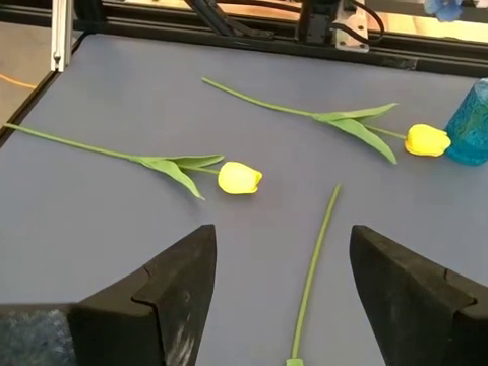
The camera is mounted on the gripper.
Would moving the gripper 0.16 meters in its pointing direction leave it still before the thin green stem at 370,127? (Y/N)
Y
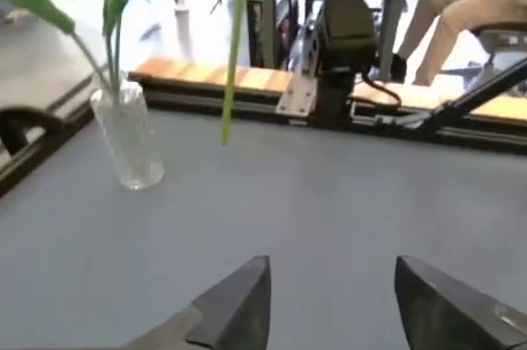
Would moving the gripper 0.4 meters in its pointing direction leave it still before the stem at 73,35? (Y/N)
N
